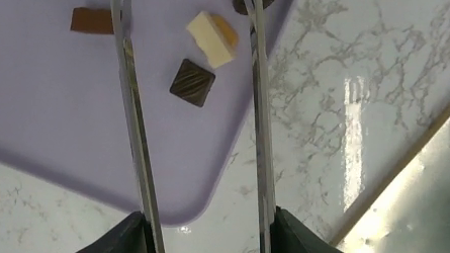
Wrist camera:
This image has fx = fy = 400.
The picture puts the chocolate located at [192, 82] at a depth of 28.1cm.
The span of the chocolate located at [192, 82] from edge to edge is 2.6cm.
